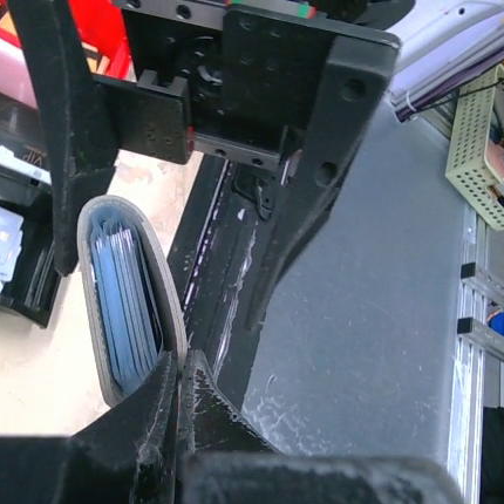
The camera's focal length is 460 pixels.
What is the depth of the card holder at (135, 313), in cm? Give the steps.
Actual size: about 3.1 cm
Edges: (87, 304), (175, 288)
Size in the image = sqrt((175 - 87)^2 + (304 - 288)^2) = 89 px
Depth = focal length * actual size / size in the image = 460 * 3.1 / 89 = 16.0 cm
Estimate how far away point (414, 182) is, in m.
0.838
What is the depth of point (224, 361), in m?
0.553
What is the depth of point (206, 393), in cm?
10.4
